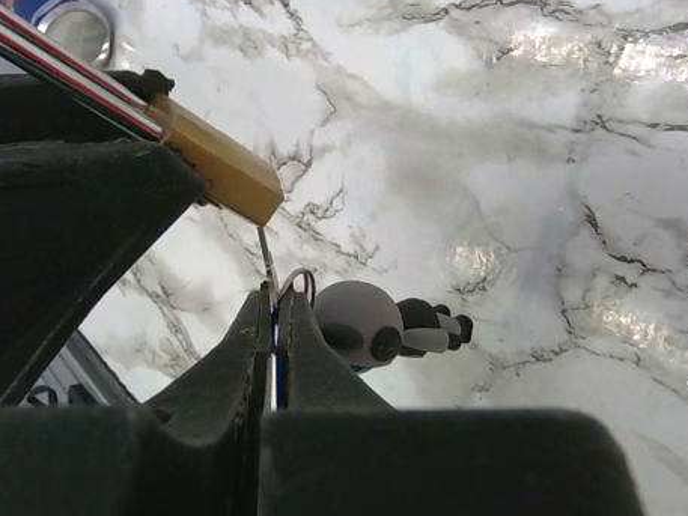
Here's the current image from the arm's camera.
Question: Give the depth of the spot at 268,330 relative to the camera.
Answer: 4.6 in.

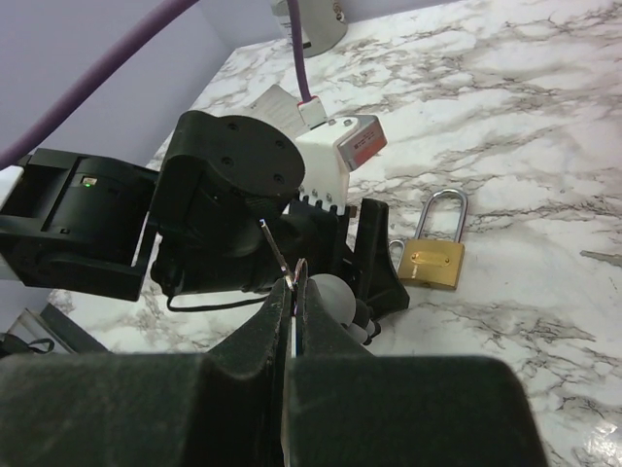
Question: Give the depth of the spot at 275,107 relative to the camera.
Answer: 24.5 in.

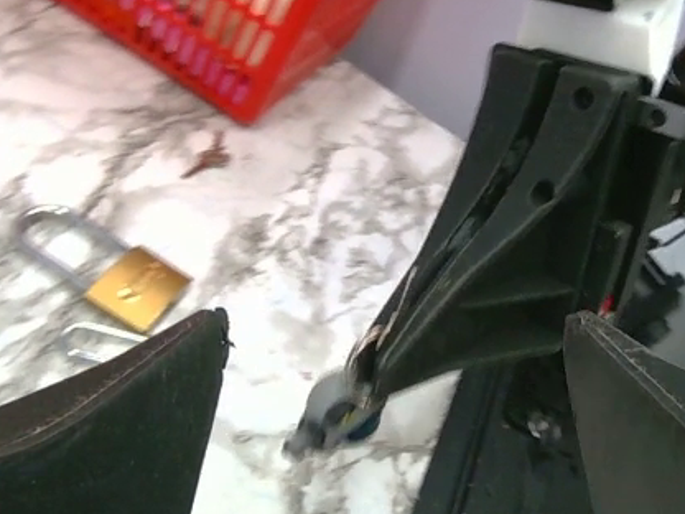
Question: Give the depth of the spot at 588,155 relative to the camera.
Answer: 7.5 in.

